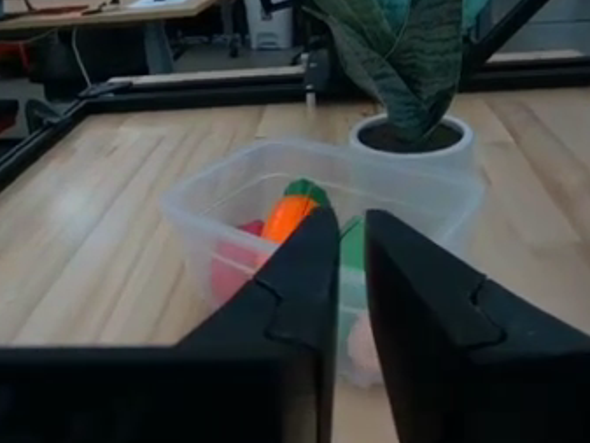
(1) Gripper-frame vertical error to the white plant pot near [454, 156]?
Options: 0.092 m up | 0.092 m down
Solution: 0.092 m down
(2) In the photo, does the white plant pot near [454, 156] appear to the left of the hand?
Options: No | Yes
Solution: No
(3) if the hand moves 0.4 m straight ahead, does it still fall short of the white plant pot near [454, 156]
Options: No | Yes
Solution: No
